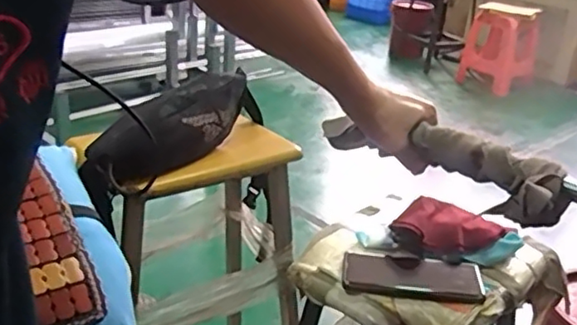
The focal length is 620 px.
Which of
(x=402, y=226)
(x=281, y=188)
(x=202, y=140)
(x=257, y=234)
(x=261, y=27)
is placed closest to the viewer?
(x=261, y=27)

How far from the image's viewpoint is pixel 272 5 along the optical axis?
1.566 feet

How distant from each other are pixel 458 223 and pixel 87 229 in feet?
1.484

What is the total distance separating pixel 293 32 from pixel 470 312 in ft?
1.247

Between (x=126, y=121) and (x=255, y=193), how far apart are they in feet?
1.169

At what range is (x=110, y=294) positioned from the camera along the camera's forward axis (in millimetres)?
620

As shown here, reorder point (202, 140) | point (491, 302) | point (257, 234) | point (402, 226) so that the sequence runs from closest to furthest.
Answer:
point (491, 302)
point (402, 226)
point (202, 140)
point (257, 234)

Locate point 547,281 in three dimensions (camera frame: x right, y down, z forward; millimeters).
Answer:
(341, 156, 811)

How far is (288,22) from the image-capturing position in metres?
0.494

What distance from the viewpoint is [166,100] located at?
0.878 metres

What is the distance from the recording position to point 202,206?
1.172 metres

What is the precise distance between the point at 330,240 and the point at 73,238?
32.2 cm

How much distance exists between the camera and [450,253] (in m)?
0.767

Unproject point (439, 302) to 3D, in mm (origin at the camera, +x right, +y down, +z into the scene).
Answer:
(169, 156, 692)

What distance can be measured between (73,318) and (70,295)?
2.2 centimetres

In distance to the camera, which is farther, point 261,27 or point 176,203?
point 176,203

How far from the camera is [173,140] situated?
93.8 cm

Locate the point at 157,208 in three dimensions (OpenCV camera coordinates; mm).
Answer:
(-233, 81, 1109)

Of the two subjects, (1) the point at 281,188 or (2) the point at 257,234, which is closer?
(1) the point at 281,188

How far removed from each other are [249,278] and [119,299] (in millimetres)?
433

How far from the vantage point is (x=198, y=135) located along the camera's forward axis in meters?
0.969

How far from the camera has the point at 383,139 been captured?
0.587 metres

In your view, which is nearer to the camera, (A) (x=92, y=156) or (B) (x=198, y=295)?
(A) (x=92, y=156)
